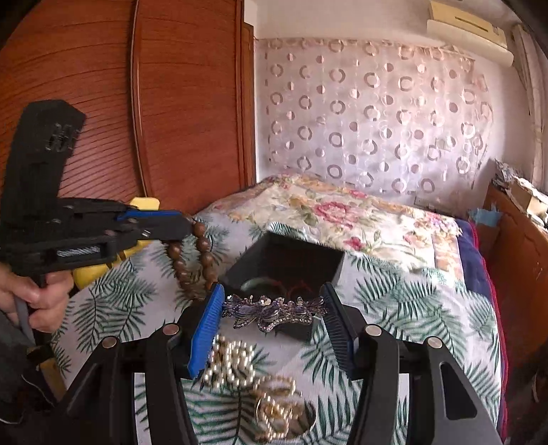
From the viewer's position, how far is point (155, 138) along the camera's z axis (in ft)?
2.705

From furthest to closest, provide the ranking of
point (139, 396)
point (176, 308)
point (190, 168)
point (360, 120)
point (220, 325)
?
point (360, 120) → point (190, 168) → point (176, 308) → point (220, 325) → point (139, 396)

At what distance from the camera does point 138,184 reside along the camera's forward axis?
0.842m

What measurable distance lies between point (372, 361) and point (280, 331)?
0.210 meters

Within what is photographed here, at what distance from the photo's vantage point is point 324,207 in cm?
121.2

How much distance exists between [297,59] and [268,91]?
48.4cm

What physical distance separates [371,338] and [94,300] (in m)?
0.415

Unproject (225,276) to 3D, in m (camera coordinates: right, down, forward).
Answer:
(-0.060, 0.068, 0.263)

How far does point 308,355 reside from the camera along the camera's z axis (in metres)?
0.216

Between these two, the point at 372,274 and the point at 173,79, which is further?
the point at 173,79

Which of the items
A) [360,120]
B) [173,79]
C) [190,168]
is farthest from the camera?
[360,120]

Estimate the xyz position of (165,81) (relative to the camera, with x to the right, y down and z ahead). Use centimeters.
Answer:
(-48.7, -65.2, 75.6)

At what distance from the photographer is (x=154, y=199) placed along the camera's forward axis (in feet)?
2.155

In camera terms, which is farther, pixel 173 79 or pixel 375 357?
pixel 173 79

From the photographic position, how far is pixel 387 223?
3.475ft

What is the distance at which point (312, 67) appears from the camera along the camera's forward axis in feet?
5.597

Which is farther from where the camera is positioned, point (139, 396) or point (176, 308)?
point (176, 308)

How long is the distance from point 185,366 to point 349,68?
2212 mm

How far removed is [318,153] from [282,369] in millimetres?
2116

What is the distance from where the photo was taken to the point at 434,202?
1.657m

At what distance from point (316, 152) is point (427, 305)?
6.650 feet

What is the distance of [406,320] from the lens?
24.2 cm

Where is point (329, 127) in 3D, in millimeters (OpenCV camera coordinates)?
(530, -914, 1924)
